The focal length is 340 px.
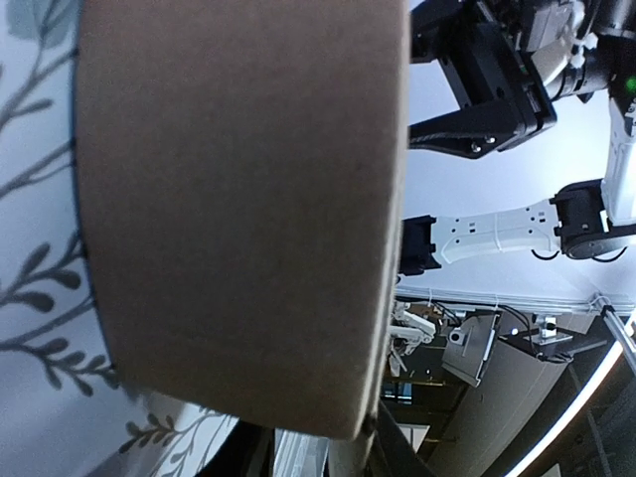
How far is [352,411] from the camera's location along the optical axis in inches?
1.87

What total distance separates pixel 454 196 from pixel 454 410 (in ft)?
12.368

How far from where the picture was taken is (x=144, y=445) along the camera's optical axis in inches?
2.66

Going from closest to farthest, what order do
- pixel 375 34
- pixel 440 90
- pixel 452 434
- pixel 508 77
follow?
pixel 375 34 → pixel 508 77 → pixel 440 90 → pixel 452 434

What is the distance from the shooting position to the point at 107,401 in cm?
5.7

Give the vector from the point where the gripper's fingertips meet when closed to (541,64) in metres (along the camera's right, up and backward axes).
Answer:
(0.137, 0.155, -0.064)

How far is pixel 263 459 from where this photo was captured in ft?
0.237

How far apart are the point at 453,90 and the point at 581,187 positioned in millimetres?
305

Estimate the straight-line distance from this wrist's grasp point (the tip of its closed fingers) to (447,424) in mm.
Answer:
4406

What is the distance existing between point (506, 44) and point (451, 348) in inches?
37.04

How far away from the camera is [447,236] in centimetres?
47.5

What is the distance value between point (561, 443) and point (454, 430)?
1661mm

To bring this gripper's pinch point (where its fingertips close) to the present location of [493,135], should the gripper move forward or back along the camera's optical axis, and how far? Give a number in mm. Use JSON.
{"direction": "forward", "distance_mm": 71}

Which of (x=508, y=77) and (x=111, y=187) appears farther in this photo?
(x=508, y=77)

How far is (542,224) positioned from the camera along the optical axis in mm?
387

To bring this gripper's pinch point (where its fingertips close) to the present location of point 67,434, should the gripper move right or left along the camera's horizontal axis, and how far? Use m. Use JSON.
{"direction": "left", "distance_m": 0.047}

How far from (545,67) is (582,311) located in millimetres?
930

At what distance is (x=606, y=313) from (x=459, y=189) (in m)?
0.620

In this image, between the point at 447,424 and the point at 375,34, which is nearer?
the point at 375,34

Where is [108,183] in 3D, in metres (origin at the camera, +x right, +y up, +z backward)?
(-0.032, 0.008, -0.045)

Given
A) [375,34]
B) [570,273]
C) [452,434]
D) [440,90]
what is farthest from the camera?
[452,434]

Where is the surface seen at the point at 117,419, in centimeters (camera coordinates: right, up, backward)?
(-4.4, -4.2, -5.9)

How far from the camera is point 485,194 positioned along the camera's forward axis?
0.693 metres

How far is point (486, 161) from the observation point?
2.133 feet

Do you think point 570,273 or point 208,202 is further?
point 570,273

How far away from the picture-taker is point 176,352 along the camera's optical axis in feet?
0.168

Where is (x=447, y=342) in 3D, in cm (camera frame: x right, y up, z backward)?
(41.2, -33.9, -96.2)
